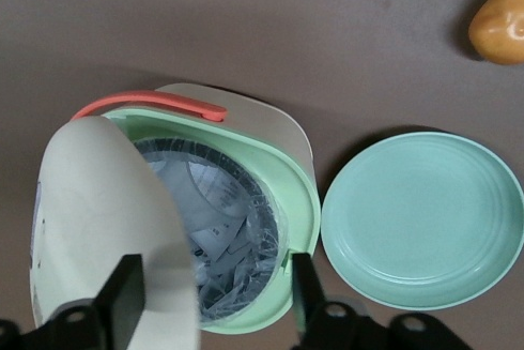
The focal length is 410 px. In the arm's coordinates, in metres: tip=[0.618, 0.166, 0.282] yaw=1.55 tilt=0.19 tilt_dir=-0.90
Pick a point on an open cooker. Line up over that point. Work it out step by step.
Open cooker: pixel (295, 172)
Spot straight below the gripper: (259, 154)
Gap right in the image ≈ 0.024 m
Gap up in the image ≈ -0.011 m
Image right, in the arm's axes = (cos(yaw), sin(yaw)) = (cos(1.55), sin(1.55)) = (0.021, 1.000)
Image up, in the arm's axes = (-sin(yaw), cos(yaw)) = (-1.000, 0.021)
Move = gap right * image right + gap up * image up = 0.024 * (0.021, 1.000) + (-0.011) * (-1.000, 0.021) = (0.012, 0.024) m
Goal = tip + move = (0.618, 0.166) + (0.012, 0.024) = (0.630, 0.190) m
Distance to move = sqrt(0.012^2 + 0.024^2) = 0.027 m
Lined up to begin with (within 0.02 m)? 0.027 >= 0.02, so no
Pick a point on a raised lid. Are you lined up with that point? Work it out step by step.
Raised lid: pixel (108, 227)
Spot straight below the gripper: (259, 154)
Gap right in the image ≈ -0.050 m
Gap up in the image ≈ 0.005 m (as if seen from straight overhead; perspective puts the point's pixel below the landing spot)
Image right, in the arm's axes = (cos(yaw), sin(yaw)) = (cos(1.55), sin(1.55)) = (0.021, 1.000)
Image up, in the arm's axes = (-sin(yaw), cos(yaw)) = (-1.000, 0.021)
Move = gap right * image right + gap up * image up = -0.050 * (0.021, 1.000) + 0.005 * (-1.000, 0.021) = (-0.006, -0.050) m
Goal = tip + move = (0.618, 0.166) + (-0.006, -0.050) = (0.612, 0.116) m
Distance to move = sqrt((-0.006)^2 + (-0.050)^2) = 0.050 m
Lined up (within 0.02 m)? 0.050 >= 0.02, so no
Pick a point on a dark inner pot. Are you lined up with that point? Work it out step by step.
Dark inner pot: pixel (221, 231)
Spot straight below the gripper: (259, 154)
Gap right in the image ≈ -0.028 m
Gap up in the image ≈ -0.059 m
Image right, in the arm's axes = (cos(yaw), sin(yaw)) = (cos(1.55), sin(1.55)) = (0.021, 1.000)
Image up, in the arm's axes = (-sin(yaw), cos(yaw)) = (-1.000, 0.021)
Move = gap right * image right + gap up * image up = -0.028 * (0.021, 1.000) + (-0.059) * (-1.000, 0.021) = (0.058, -0.029) m
Goal = tip + move = (0.618, 0.166) + (0.058, -0.029) = (0.676, 0.137) m
Distance to move = sqrt(0.058^2 + (-0.029)^2) = 0.065 m
Lined up (within 0.02 m)? 0.065 >= 0.02, so no
